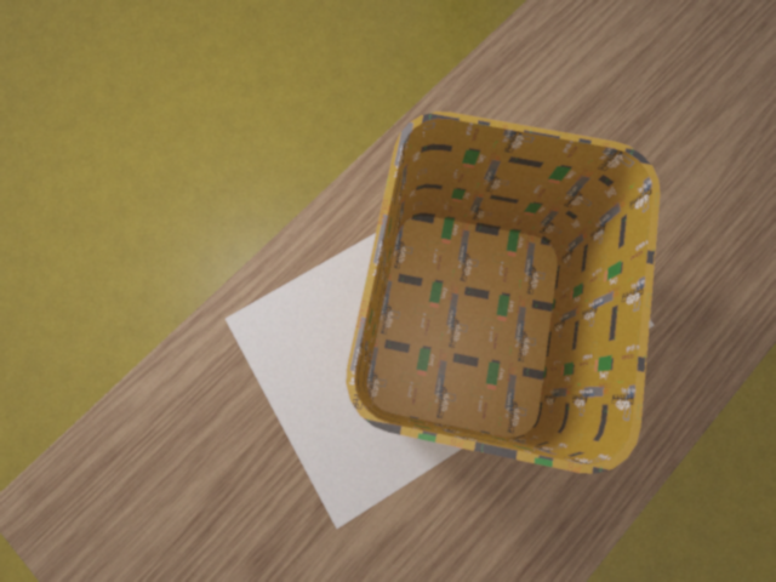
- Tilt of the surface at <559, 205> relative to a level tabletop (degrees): 90
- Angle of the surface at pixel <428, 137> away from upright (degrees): 0
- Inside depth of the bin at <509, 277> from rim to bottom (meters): 0.261
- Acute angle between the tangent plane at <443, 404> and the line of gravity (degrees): 90
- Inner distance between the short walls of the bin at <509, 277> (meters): 0.297
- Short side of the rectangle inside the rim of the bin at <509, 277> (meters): 0.243
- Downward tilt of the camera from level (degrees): 78
